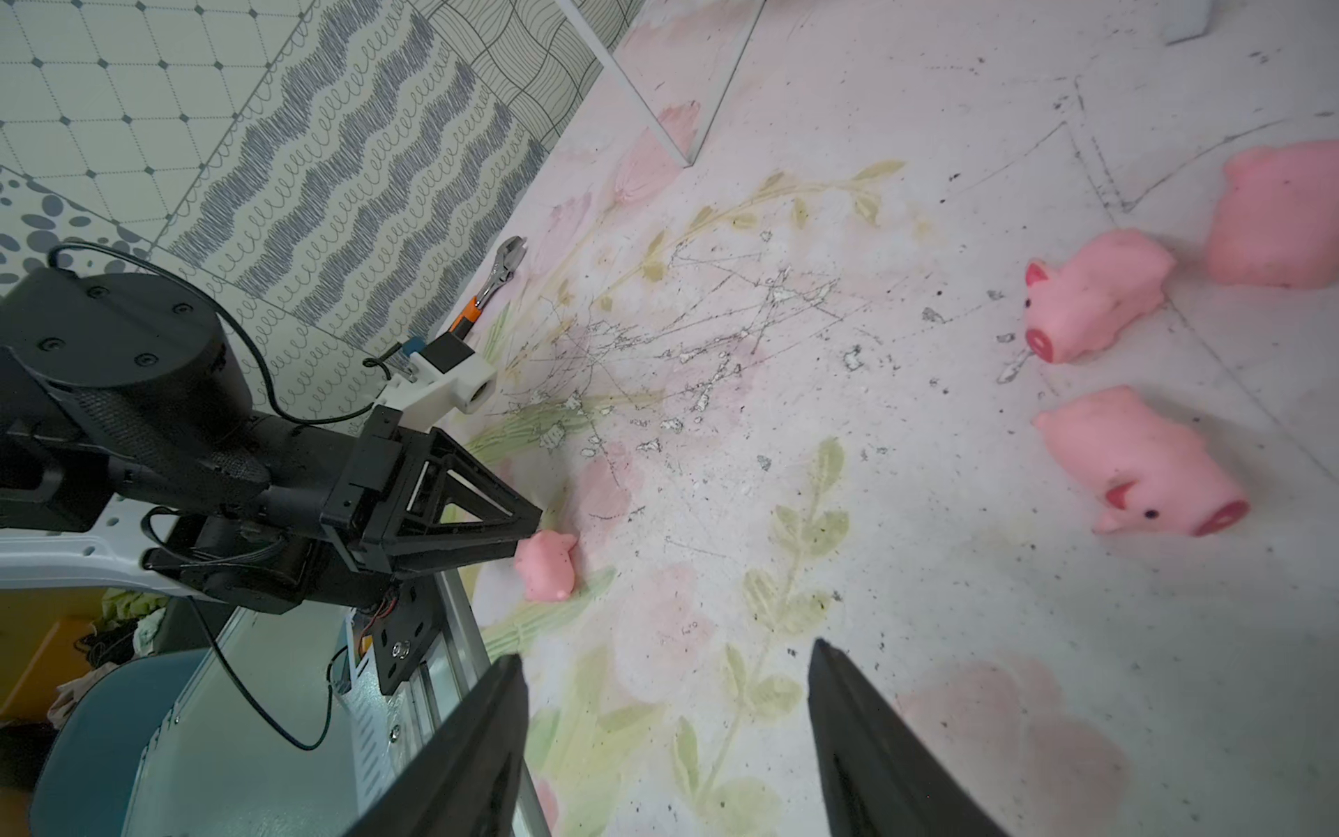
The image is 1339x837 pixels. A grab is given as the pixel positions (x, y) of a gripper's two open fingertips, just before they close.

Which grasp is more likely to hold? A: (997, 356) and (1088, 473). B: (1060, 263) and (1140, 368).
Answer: B

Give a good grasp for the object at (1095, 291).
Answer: [[956, 369], [1250, 243]]

